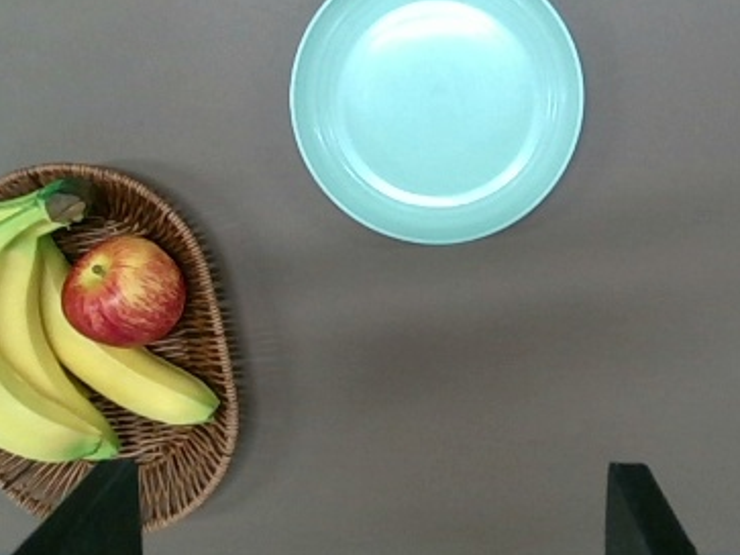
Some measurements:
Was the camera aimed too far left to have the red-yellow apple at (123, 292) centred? No.
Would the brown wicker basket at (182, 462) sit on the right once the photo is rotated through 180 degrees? Yes.
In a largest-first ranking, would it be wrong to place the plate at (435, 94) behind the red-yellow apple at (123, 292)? Yes.
